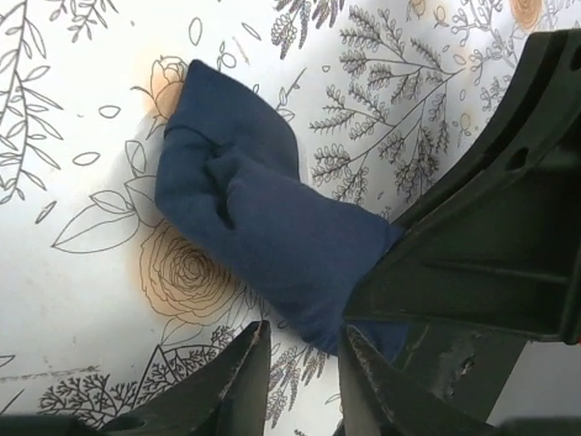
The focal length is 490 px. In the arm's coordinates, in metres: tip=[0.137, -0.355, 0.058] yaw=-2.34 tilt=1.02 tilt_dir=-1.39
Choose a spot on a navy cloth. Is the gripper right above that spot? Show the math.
Navy cloth: at (301, 246)
Where the gripper would land: (233, 316)
Gap right in the image ≈ 0.007 m
Gap up in the image ≈ 0.026 m
Image right, in the arm's axes = (cos(yaw), sin(yaw)) = (cos(-2.34), sin(-2.34)) = (-0.696, -0.718)
Image up, in the arm's axes = (-sin(yaw), cos(yaw)) = (0.718, -0.696)
Move = gap right * image right + gap up * image up = 0.007 * (-0.696, -0.718) + 0.026 * (0.718, -0.696) = (0.014, -0.023) m
New position = tip + move = (0.137, -0.355) + (0.014, -0.023) = (0.151, -0.378) m
Length of the move = sqrt(0.014^2 + (-0.023)^2) = 0.027 m
Lined up (within 0.02 m)? 0.027 >= 0.02, so no
